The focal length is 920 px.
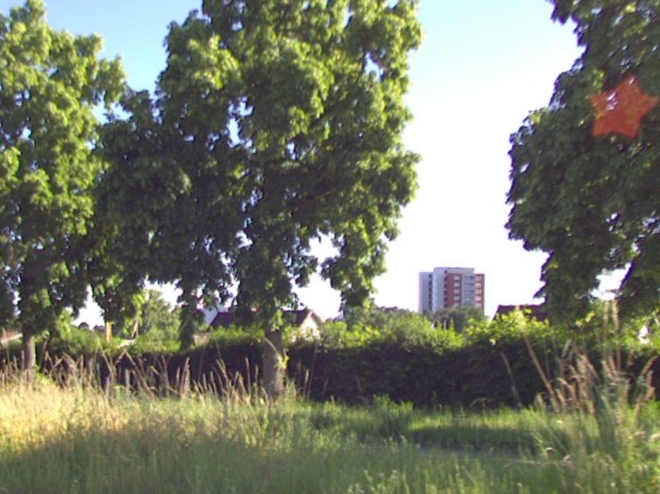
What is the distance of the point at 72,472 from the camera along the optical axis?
7.76 metres

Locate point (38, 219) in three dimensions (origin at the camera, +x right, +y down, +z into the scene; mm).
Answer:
(-10367, -995, 31721)

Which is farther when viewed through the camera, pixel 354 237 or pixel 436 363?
pixel 436 363

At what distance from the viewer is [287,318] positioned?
27.5m

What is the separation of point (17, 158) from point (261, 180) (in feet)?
30.6

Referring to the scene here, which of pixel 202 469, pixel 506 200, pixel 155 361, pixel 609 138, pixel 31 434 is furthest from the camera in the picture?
pixel 155 361

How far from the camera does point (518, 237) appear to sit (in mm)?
24311

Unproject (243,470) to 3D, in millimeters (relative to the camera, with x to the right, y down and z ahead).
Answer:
(-663, 1668, 6888)

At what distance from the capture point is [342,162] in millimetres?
25216

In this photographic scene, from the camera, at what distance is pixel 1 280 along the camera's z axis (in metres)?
29.4

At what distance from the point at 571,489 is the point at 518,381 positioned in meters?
20.2

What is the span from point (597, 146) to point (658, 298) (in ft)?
10.7

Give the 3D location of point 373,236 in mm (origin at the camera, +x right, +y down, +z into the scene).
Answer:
(1244, -309, 28557)

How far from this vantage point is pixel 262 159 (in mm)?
24319

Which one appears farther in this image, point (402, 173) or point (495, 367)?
point (495, 367)

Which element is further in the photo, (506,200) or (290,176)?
(290,176)

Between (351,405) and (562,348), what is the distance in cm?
650

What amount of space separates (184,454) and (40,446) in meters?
1.49

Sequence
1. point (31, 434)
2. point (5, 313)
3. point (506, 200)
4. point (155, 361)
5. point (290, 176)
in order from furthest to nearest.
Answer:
1. point (155, 361)
2. point (5, 313)
3. point (290, 176)
4. point (506, 200)
5. point (31, 434)

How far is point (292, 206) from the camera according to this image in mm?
27663

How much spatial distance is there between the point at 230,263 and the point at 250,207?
6.33 ft

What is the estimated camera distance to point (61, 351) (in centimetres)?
3657

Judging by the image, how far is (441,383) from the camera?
27.0 metres
